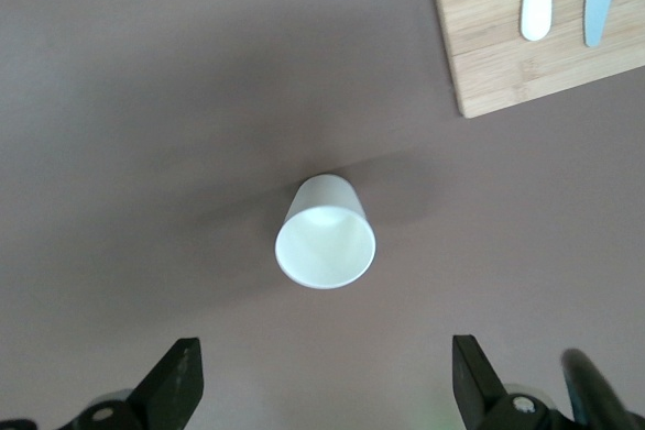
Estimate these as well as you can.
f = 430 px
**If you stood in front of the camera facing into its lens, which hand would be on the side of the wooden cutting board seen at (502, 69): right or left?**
left

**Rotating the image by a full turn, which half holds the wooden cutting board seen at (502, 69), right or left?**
right

